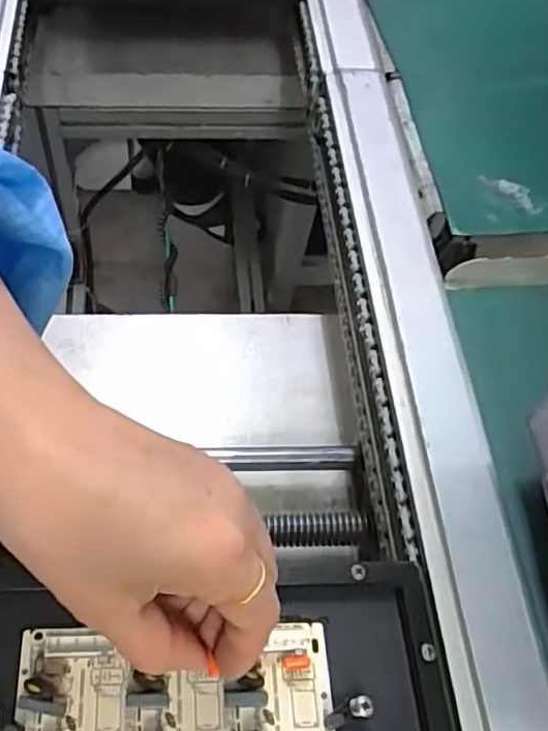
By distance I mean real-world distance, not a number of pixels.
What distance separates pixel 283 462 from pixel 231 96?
0.449 m

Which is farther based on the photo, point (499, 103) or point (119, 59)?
point (119, 59)

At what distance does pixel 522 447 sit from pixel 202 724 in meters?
0.224

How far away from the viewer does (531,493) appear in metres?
0.354

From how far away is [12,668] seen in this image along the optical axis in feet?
0.885

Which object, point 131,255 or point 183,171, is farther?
point 131,255

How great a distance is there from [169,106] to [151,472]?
0.583 meters

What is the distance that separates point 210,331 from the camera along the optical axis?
51.0 cm

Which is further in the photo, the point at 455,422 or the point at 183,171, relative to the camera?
the point at 183,171

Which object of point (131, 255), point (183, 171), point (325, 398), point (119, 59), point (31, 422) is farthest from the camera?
point (131, 255)

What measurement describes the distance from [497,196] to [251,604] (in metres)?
0.362

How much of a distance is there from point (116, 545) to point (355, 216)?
302 millimetres

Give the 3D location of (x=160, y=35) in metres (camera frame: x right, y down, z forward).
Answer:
(-0.121, -0.345, 0.665)

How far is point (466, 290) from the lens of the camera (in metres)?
0.422

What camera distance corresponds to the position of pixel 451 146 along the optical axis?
1.630 feet

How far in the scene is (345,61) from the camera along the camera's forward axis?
50.9 centimetres

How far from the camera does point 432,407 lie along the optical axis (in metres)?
0.362

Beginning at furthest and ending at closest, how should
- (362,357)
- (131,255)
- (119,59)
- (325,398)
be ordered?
(131,255) → (119,59) → (325,398) → (362,357)

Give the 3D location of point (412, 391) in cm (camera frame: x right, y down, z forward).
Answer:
(7.5, 1.5, 36.9)

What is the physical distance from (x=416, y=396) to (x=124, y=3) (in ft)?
1.426

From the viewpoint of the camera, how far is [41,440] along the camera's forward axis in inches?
7.98

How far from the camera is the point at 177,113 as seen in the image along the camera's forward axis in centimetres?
69.9

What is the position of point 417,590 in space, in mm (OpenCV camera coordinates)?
(64, 103, 302)
